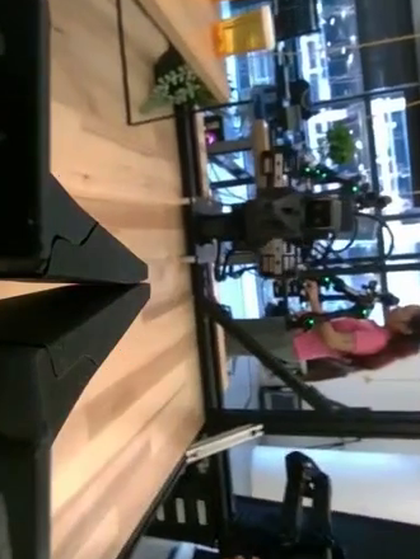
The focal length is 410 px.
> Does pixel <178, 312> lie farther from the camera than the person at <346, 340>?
No
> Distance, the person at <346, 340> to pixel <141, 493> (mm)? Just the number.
1837
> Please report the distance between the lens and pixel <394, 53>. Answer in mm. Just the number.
3843
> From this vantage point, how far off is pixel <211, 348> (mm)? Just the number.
815
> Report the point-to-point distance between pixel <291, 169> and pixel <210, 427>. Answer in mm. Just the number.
494
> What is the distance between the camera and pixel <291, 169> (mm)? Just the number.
589
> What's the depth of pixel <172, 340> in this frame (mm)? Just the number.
669
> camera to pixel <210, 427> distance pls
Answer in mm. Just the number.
793
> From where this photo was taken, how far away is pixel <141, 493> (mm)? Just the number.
542
